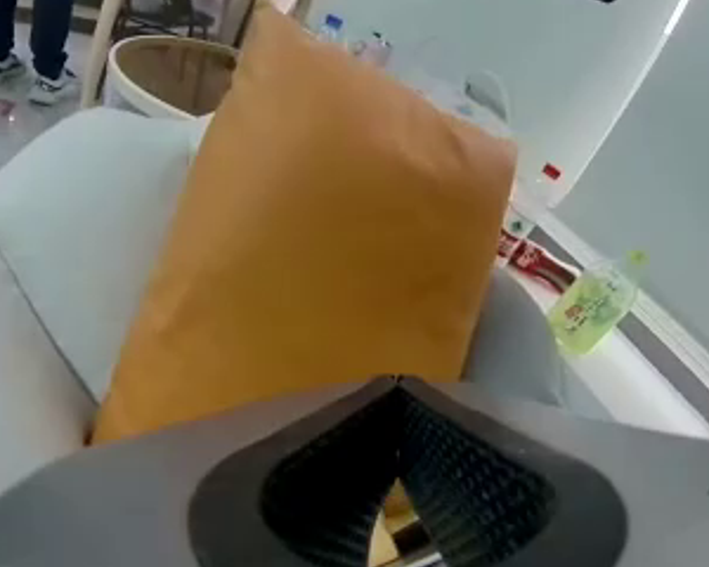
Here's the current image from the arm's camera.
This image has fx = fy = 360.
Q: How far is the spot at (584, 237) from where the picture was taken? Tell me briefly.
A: Approximately 668 mm.
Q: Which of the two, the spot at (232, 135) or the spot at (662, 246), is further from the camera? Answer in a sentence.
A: It would be the spot at (662, 246).
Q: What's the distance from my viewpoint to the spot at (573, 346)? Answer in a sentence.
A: The spot at (573, 346) sits about 558 mm away.
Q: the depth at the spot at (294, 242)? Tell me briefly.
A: About 311 mm from the camera.
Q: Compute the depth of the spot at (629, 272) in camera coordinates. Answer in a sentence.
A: The camera is 481 mm from the spot at (629, 272).
